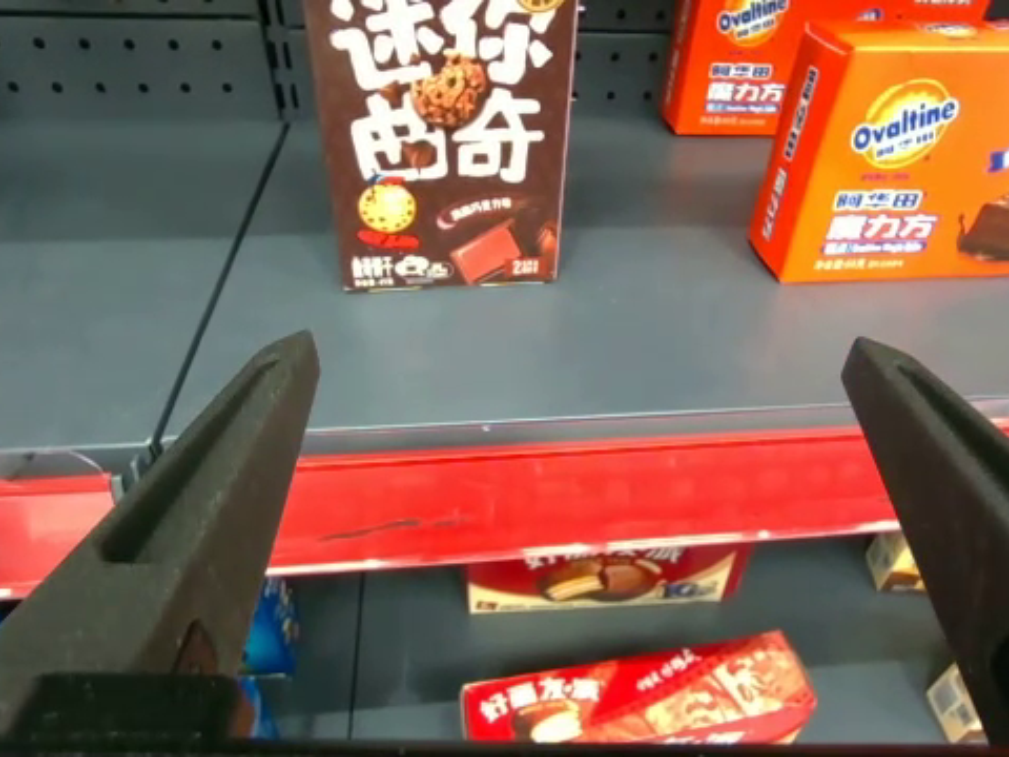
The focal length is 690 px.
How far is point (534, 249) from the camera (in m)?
0.298
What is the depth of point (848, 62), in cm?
25.6
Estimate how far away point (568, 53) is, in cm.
26.0
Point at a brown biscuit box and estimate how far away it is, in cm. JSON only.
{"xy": [440, 135], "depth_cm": 26.7}
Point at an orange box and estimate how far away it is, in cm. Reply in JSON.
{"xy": [951, 148], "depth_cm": 28.2}
